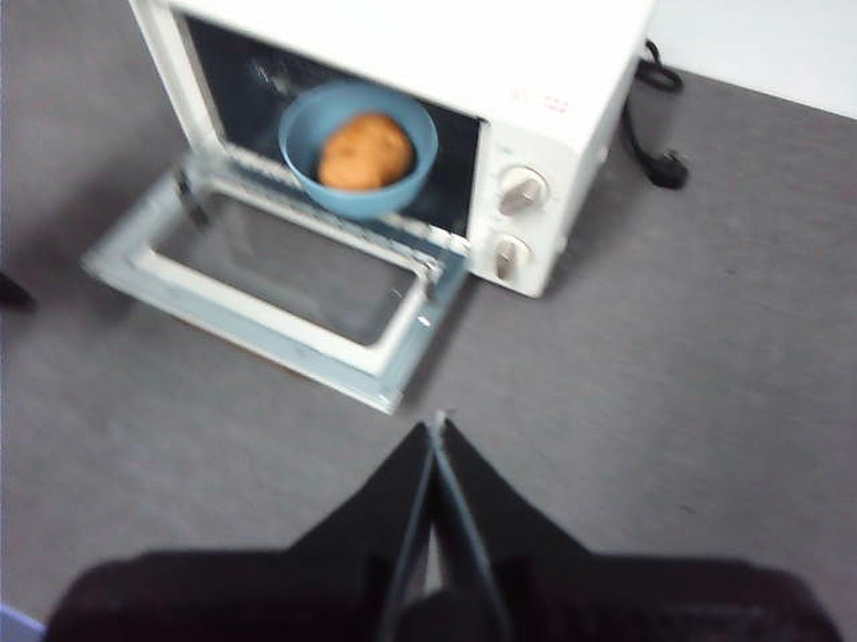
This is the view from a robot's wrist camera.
The orange-brown potato has a width of 0.070 metres.
The estimated depth of the orange-brown potato from the camera is 0.459 metres.
